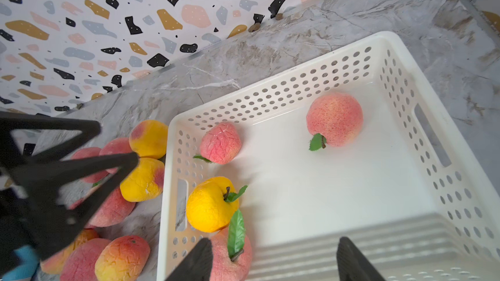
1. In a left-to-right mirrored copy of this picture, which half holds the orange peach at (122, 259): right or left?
right
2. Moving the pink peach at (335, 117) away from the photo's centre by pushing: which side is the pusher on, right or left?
left
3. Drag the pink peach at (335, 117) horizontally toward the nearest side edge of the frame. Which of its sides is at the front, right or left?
right
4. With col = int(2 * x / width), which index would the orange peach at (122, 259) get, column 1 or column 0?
column 0
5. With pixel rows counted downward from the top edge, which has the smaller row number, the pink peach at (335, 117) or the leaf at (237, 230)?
the pink peach
